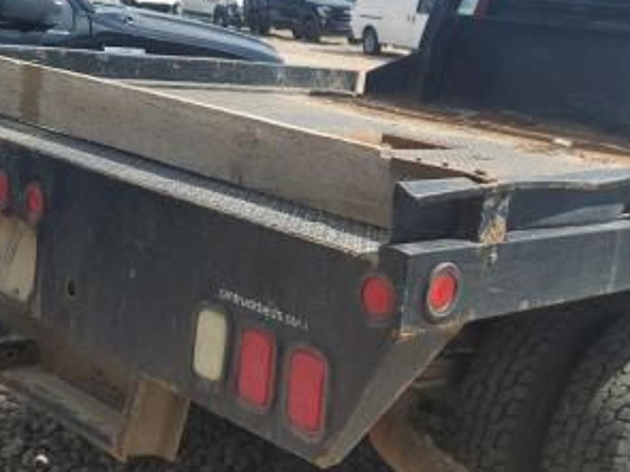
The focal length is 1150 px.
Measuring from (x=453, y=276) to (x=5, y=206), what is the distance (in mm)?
1332

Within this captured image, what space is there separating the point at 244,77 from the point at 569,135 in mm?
1410

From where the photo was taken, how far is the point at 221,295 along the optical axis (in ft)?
7.74

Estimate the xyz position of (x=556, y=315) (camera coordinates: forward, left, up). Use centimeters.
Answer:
(281, -60, -20)

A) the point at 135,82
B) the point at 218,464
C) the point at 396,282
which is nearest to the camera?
the point at 396,282

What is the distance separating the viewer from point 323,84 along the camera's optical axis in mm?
5259

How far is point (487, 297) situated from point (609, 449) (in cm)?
73

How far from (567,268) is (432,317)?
1.42 feet

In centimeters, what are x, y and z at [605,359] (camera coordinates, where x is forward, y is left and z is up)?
(277, -71, -30)

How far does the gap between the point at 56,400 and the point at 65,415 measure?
0.26ft

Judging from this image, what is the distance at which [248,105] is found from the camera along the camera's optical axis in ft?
14.2

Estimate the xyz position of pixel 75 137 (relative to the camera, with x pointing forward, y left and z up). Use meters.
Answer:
(3.01, 0.61, 0.25)

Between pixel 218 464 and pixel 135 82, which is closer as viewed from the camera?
pixel 218 464

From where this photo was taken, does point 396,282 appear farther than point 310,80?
No

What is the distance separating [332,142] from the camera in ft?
7.66

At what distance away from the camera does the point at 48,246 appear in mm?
2817

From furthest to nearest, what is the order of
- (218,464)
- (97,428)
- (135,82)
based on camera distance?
(135,82)
(218,464)
(97,428)

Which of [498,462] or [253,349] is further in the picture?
[498,462]

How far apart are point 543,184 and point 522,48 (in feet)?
9.66

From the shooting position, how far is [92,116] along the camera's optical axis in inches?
116

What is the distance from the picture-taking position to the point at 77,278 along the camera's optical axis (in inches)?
107

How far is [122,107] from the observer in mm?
2840

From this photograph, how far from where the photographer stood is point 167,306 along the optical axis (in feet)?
8.13
